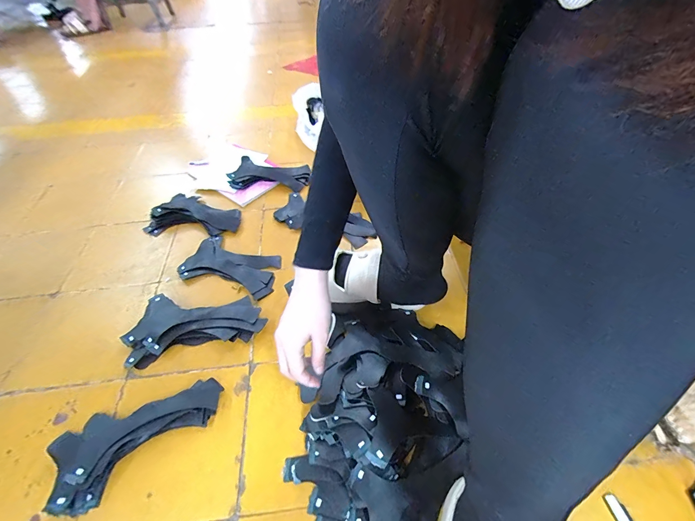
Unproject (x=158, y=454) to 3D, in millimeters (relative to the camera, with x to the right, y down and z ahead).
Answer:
(-260, 267, 444)

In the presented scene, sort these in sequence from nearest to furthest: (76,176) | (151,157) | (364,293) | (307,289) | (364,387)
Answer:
(307,289) < (364,387) < (364,293) < (76,176) < (151,157)

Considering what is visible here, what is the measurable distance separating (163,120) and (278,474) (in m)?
1.163

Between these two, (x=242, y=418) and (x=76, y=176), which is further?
(x=76, y=176)

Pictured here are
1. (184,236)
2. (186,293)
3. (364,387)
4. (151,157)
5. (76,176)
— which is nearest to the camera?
(364,387)

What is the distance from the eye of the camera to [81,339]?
1.862 feet

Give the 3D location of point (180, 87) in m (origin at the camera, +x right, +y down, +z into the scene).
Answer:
(-0.916, -0.951, 1.779)

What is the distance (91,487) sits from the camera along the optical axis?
0.410 meters

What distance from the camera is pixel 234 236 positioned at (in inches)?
28.58

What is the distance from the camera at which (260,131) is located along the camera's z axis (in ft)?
3.485

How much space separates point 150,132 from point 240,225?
597 mm

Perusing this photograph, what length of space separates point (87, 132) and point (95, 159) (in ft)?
0.558

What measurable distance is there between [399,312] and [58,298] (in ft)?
2.145

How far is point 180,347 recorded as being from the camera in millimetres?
549

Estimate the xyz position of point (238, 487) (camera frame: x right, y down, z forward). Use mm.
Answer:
(-142, 296, 421)

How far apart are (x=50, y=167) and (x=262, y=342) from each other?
0.886 meters

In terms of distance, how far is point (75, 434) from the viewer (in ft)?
1.505

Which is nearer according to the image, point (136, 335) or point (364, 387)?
point (364, 387)

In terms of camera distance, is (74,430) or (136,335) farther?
(136,335)

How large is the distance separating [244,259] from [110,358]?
0.923 feet

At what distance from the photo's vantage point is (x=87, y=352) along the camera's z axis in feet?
1.825

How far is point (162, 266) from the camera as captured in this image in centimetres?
67.7

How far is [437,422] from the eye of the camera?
0.461 m
